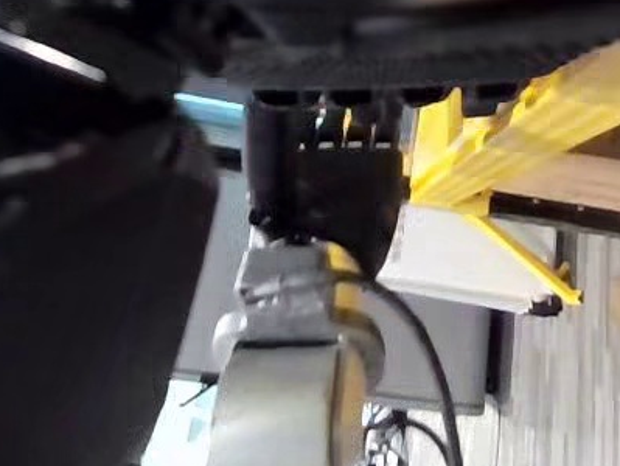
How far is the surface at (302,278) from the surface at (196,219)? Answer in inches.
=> approx. 7.4 inches
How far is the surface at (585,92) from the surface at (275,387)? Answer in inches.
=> approx. 7.4 inches
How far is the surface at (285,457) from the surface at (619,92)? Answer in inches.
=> approx. 8.1 inches
